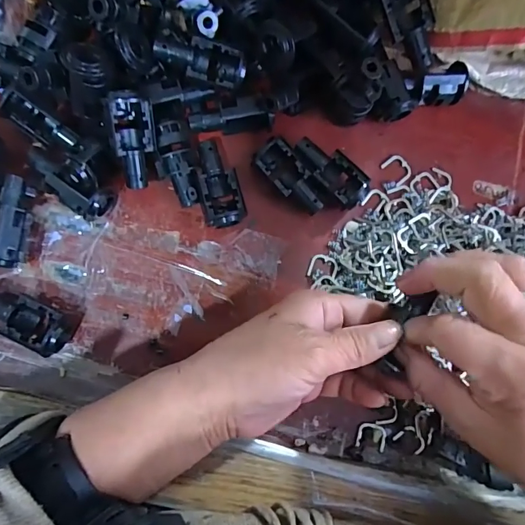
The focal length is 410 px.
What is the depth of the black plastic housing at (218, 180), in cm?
26.1
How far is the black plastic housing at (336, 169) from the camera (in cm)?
26.7
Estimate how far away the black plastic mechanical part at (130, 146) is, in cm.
23.6
